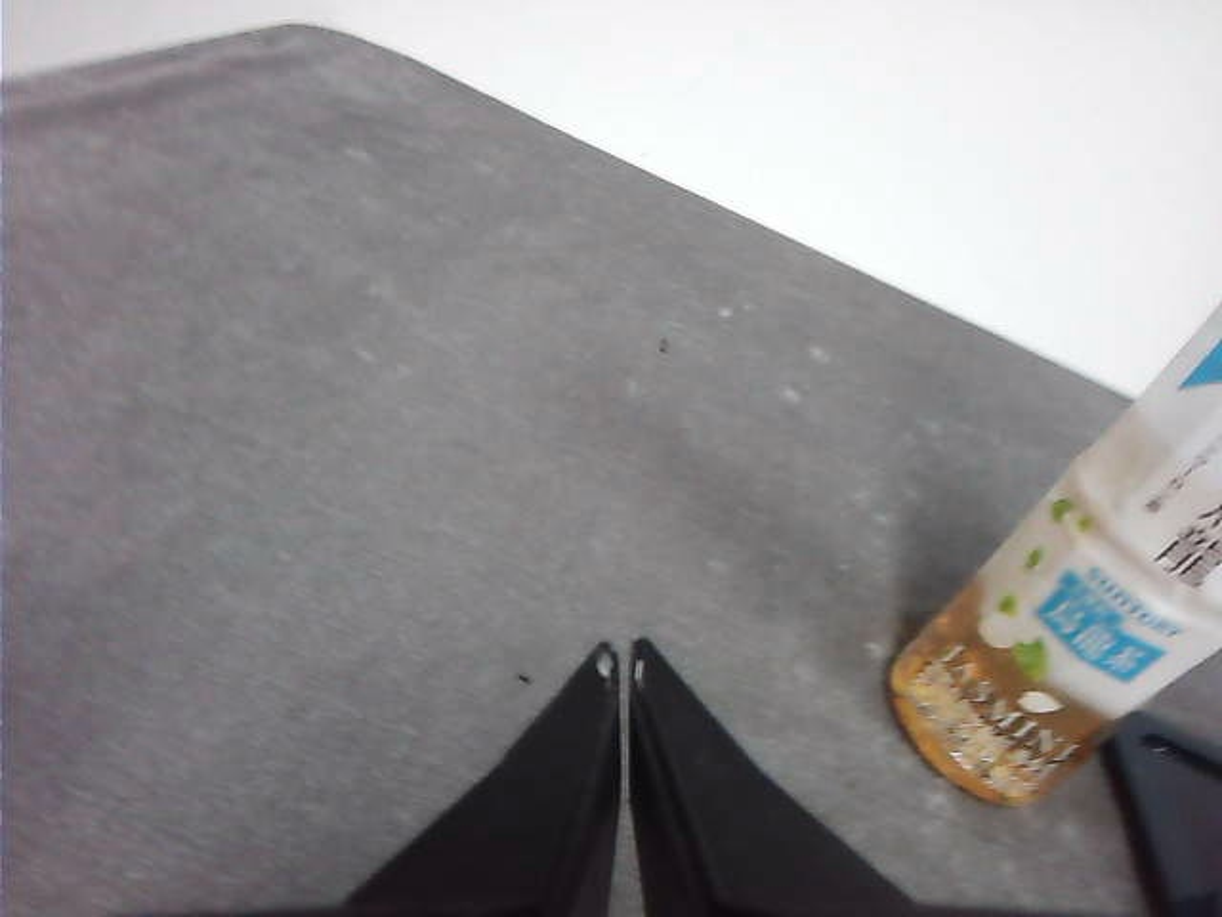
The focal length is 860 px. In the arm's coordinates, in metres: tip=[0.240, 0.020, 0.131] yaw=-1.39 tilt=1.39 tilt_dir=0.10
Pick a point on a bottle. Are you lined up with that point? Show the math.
Bottle: at (1093, 606)
Spot straight below the gripper: below the image
Error right in the image ≈ 0.154 m
Error up in the image ≈ 0.101 m
Image right, in the arm's axes = (cos(yaw), sin(yaw)) = (cos(-1.39), sin(-1.39)) = (0.180, -0.984)
Image up, in the arm's axes = (-sin(yaw), cos(yaw)) = (0.984, 0.180)
Move = error right * image right + error up * image up = 0.154 * (0.180, -0.984) + 0.101 * (0.984, 0.180) = (0.127, -0.133) m
Goal = tip + move = (0.240, 0.020) + (0.127, -0.133) = (0.367, -0.113) m
Length of the move = sqrt(0.127^2 + (-0.133)^2) = 0.184 m
Lined up (within 0.02 m)? 0.184 >= 0.02, so no
